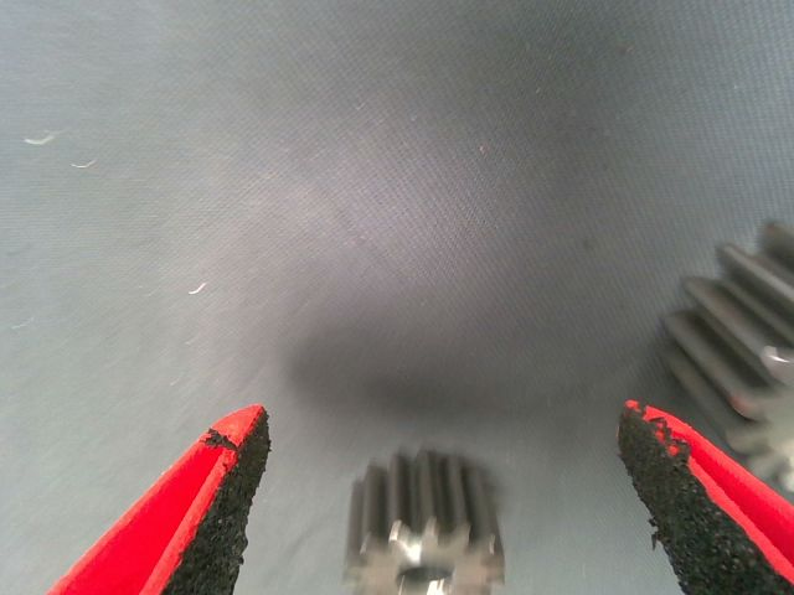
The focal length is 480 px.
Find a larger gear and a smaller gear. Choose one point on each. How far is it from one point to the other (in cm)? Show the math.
Larger gear: pixel (744, 360), depth ~ 9.3 cm
Smaller gear: pixel (423, 527), depth ~ 11.3 cm
Gap in the image plane ~ 7.6 cm
Depth gap = 11.3 - 9.3 = 2.0 cm
Straight-line distance = sqrt(gap in the image plane**2 + depth gap**2) = sqrt(7.6**2 + 2.0**2) = 7.9 cm
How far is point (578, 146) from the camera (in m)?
0.09
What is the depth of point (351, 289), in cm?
10.2
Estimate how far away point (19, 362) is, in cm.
10.8
